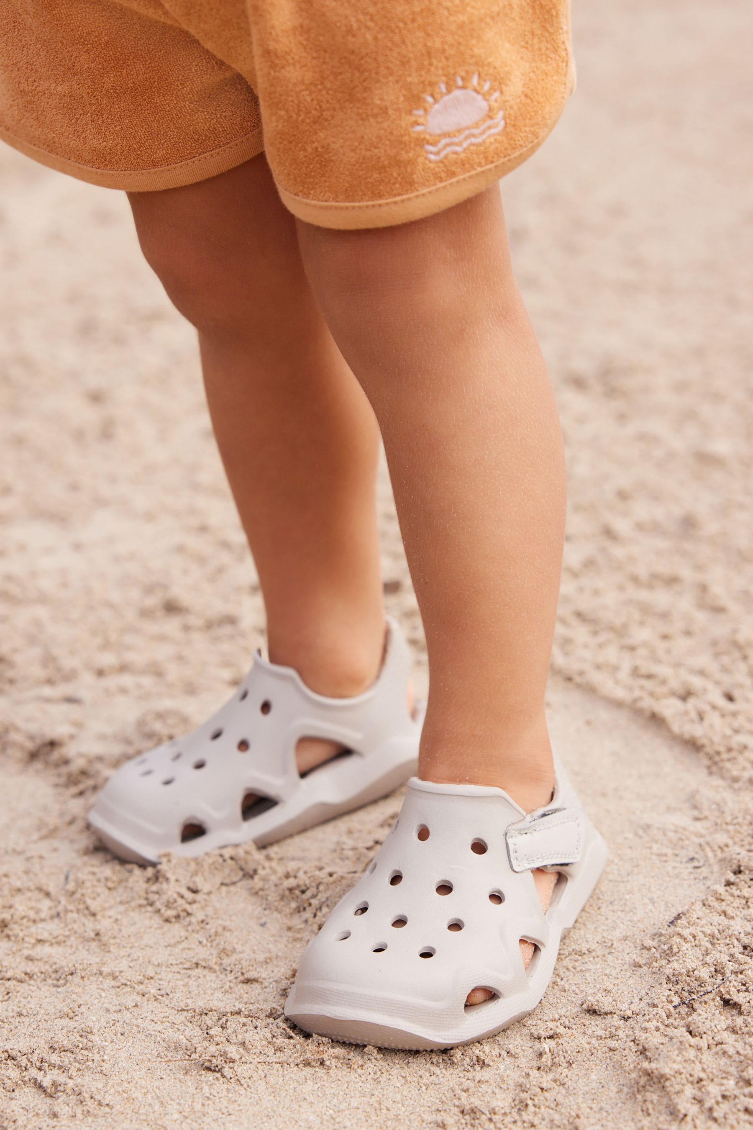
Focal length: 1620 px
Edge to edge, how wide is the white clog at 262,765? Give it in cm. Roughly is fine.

6 cm

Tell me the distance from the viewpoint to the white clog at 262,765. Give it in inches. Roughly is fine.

26 in

